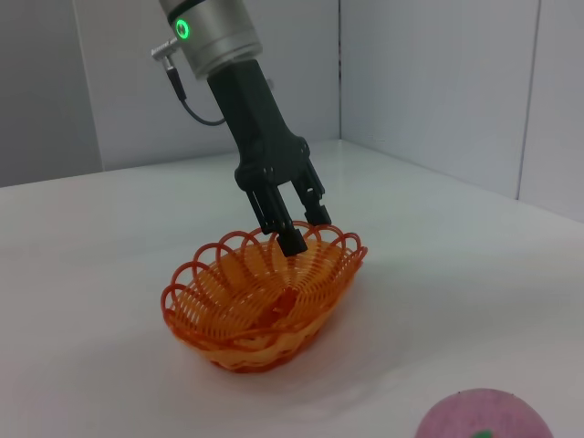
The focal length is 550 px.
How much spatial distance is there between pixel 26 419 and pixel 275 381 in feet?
0.455

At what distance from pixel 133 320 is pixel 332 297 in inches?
5.89

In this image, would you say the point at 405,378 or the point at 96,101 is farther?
the point at 96,101

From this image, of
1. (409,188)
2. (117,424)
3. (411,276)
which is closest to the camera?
(117,424)

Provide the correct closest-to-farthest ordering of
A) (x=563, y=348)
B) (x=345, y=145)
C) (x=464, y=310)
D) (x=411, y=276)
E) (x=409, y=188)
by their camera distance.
(x=563, y=348)
(x=464, y=310)
(x=411, y=276)
(x=409, y=188)
(x=345, y=145)

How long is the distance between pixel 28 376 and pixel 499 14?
55.5cm

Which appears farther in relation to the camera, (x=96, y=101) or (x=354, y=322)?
(x=96, y=101)

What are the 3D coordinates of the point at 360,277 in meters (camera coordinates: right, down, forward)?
(0.052, 0.048, 0.457)

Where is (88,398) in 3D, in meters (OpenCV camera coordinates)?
(-0.121, 0.103, 0.324)

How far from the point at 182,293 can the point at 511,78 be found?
17.06 inches

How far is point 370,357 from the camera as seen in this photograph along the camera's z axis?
0.351m

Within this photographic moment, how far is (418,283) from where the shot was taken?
1.457ft

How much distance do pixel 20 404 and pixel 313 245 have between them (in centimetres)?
21.6

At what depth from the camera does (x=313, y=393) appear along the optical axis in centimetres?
31.9

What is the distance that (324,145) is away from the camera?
926mm

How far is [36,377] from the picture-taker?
0.345 meters

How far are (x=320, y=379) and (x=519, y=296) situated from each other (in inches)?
7.08

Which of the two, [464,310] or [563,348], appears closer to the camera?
[563,348]

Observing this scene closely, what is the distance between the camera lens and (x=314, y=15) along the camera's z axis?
0.869m

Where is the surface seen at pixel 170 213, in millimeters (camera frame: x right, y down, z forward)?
(-145, -8, 629)

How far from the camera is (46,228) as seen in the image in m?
0.595

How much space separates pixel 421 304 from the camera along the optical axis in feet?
1.352

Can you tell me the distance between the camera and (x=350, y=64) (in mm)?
879
